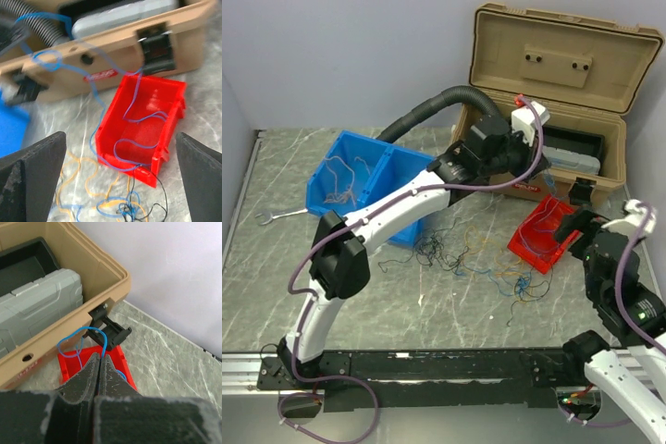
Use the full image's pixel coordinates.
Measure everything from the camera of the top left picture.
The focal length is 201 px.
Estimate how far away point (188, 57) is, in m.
0.38
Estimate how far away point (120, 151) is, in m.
0.40
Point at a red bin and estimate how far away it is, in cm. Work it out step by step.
Pixel: (158, 92)
Opposite edges: (120, 171), (162, 78)
Size in pixels = sqrt((162 - 120)^2 + (171 - 78)^2) = 102 px
Real size: about 18.4 cm
Depth = focal length * real size / size in pixels = 201 * 18.4 / 102 = 36.3 cm
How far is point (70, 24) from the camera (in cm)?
49.7
